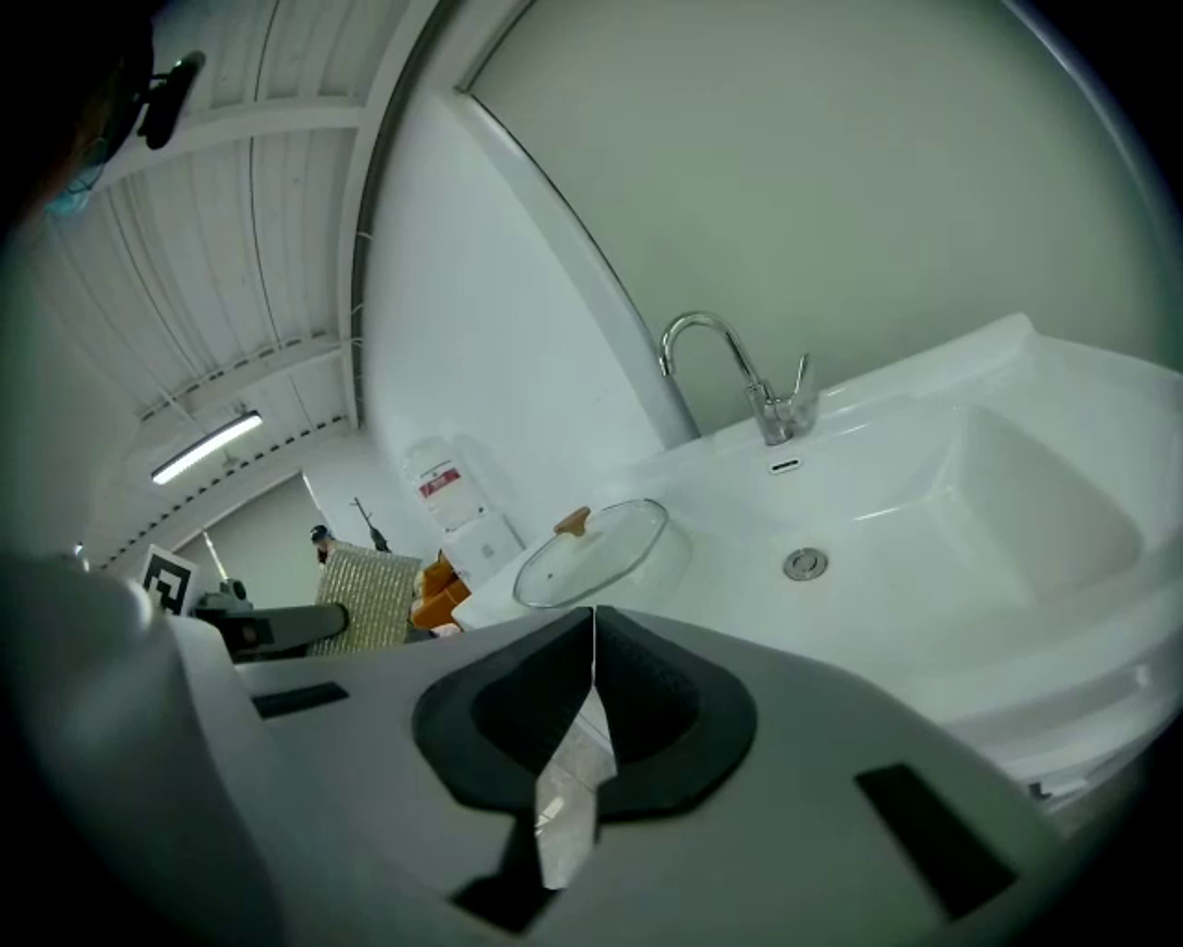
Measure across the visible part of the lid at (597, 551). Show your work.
Actual span ≈ 28.6 cm
Edges: (515, 599), (664, 513)
Span in pixels = √((664 - 515)² + (599 - 513)²) = 172 px
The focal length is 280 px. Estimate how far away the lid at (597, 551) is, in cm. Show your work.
Distance from the camera = focal length × actual span / span in pixels = 280 × 28.6 / 172 = 46.6 cm
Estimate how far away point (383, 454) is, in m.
2.889
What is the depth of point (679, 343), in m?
0.649
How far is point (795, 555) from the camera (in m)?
0.368
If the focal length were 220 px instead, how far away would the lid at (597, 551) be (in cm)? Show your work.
Distance from the camera = focal length × actual span / span in pixels = 220 × 28.6 / 172 = 36.6 cm
